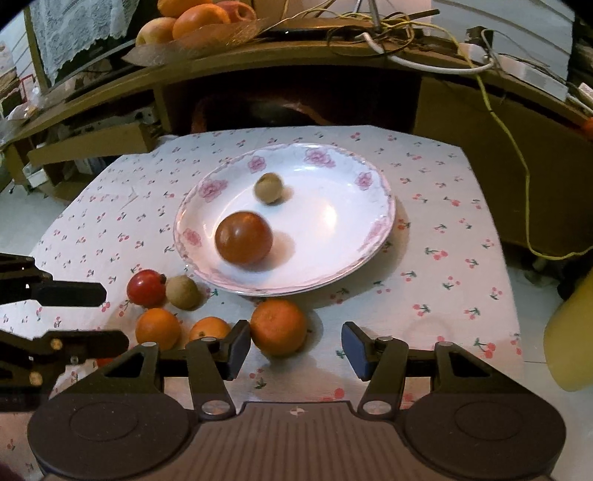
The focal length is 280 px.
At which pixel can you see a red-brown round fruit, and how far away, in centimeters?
(244,238), 19.2 centimeters

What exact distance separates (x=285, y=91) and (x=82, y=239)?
1.200ft

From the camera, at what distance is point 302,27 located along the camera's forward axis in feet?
1.084

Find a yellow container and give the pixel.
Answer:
(571, 333)

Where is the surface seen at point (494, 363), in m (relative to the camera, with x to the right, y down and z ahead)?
(0.131, 0.069, 0.139)

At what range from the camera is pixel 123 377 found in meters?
0.061

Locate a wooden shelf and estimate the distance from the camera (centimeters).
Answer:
(333, 59), 27.2 centimeters

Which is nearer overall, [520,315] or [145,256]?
[145,256]

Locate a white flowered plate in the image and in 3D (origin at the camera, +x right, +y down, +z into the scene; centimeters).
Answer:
(333, 236), at (2.9, -1.9, 21.9)

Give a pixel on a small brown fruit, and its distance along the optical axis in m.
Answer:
[268,187], 0.237 m

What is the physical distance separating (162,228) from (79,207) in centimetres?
20.2

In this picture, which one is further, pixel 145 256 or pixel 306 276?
pixel 145 256

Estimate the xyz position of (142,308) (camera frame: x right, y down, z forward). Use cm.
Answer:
(-13.0, 4.0, 20.2)

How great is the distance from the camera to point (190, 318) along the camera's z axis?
0.635 ft

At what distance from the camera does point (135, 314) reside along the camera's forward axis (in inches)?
7.83

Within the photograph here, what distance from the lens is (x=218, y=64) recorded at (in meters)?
0.290

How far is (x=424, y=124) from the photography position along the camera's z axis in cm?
31.1

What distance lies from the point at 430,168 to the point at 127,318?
34.3cm

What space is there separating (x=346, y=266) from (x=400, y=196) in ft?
0.410

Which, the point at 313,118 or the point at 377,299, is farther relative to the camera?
the point at 313,118

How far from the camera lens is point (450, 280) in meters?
0.187

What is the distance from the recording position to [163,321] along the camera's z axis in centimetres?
16.8
